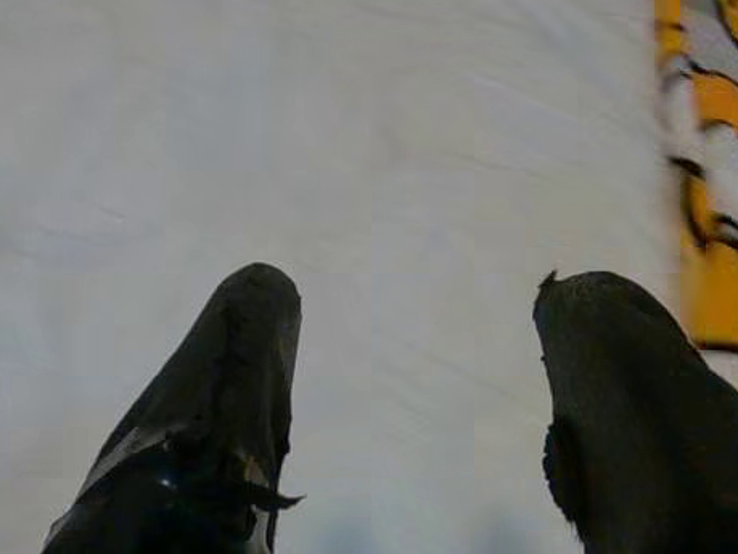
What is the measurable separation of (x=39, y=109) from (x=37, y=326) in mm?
135

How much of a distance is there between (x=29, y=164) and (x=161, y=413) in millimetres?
292

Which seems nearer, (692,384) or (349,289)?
(692,384)

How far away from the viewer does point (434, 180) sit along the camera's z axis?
12.83 inches

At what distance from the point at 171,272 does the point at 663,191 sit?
24.0 centimetres

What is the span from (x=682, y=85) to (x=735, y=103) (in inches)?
1.18

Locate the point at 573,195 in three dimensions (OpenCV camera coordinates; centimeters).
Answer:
(10.2, -4.1, 32.3)

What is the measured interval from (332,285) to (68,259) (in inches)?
4.57

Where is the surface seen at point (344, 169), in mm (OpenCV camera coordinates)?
(-12, -55, 327)

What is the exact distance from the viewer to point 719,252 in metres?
0.295

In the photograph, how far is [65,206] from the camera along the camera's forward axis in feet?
0.989

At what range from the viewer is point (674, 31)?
1.333ft

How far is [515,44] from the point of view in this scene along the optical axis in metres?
0.399

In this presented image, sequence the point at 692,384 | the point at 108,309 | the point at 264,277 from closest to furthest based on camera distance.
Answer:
1. the point at 692,384
2. the point at 264,277
3. the point at 108,309

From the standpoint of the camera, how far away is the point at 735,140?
0.341 meters

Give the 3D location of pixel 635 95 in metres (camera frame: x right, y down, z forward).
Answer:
(0.155, -0.106, 0.372)

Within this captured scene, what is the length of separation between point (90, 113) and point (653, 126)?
0.305 metres

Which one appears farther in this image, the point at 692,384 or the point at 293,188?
the point at 293,188

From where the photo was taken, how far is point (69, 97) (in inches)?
13.59

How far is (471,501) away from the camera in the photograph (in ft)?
0.772

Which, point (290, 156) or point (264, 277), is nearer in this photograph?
point (264, 277)

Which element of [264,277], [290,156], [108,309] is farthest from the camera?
[290,156]

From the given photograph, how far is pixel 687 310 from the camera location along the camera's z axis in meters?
0.278
